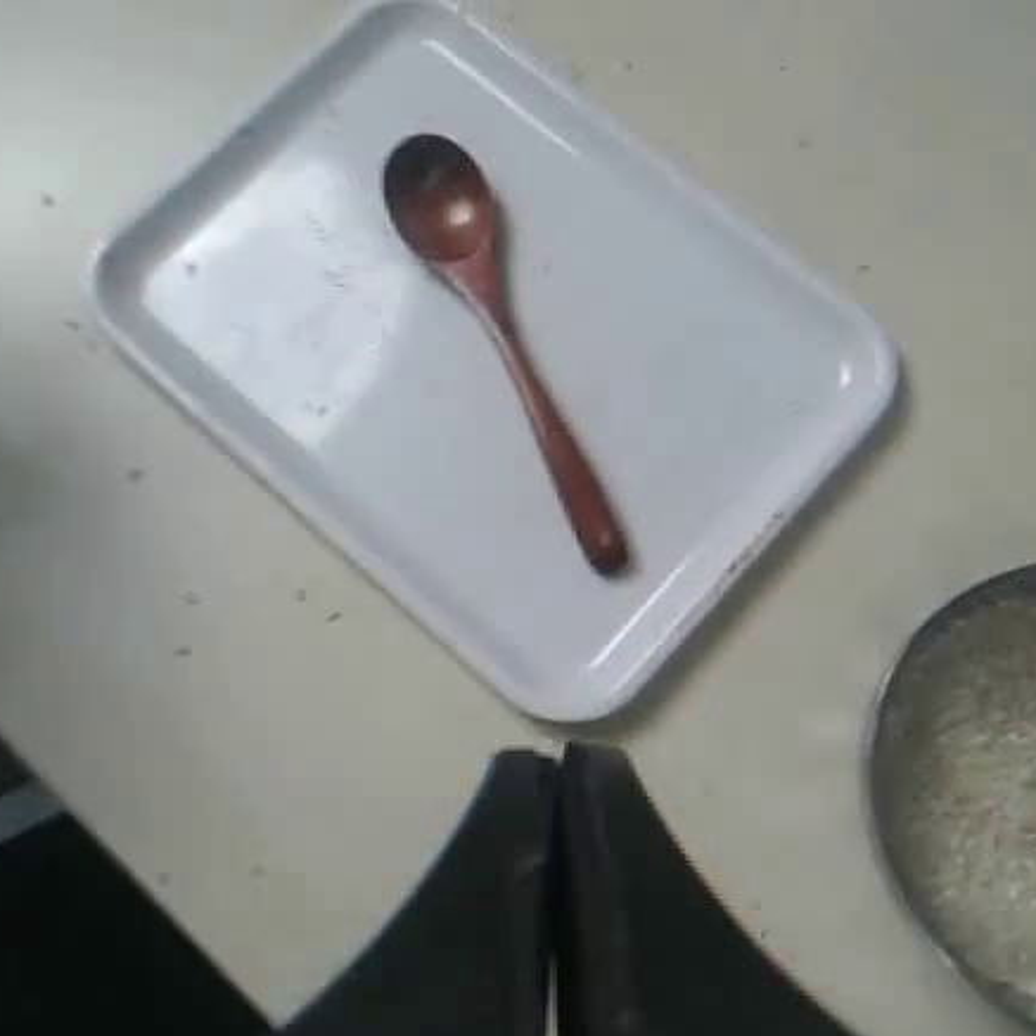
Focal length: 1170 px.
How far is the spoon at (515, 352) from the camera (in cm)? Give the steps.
True span ≈ 18.6 cm
Endpoints: (408, 138), (623, 567)
Span in the image = √((623 − 408)² + (567 − 138)²) = 480 px
Depth = focal length × true span ÷ span in the image = 1170 × 18.6 ÷ 480 = 45.3 cm
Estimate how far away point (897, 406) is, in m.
0.432
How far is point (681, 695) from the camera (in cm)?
40.4
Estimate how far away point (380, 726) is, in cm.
40.5
